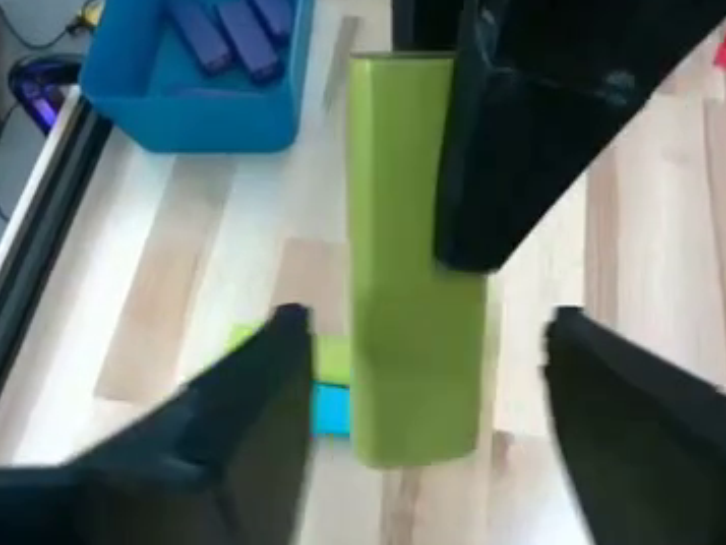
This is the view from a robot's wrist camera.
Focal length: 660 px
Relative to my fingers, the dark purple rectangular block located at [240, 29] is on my left.
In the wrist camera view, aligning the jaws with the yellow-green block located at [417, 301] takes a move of 0.2 cm to the left and 0.3 cm up.
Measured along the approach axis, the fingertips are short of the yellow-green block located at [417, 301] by 0.6 cm.
